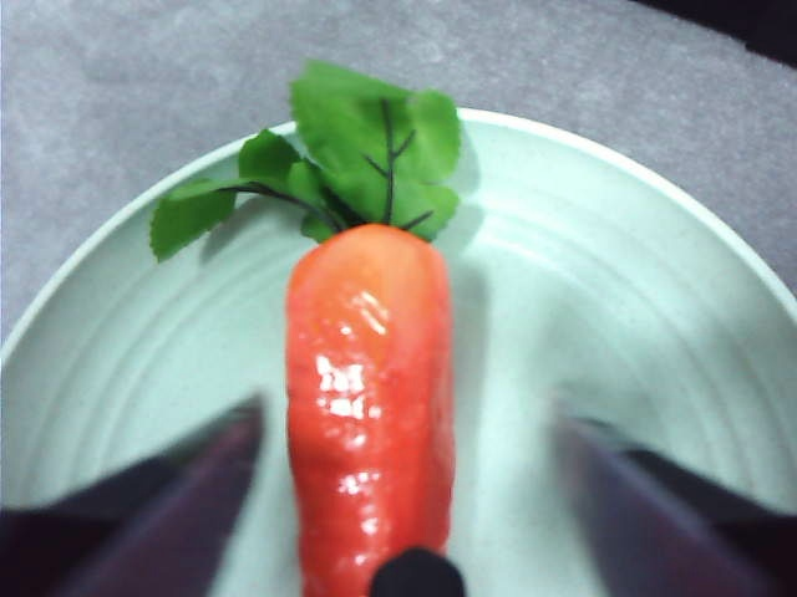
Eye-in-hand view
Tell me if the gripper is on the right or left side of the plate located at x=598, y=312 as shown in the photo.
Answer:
Left
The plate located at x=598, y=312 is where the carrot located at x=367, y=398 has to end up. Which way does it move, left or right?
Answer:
Right
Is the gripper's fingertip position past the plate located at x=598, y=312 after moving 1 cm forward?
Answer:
No
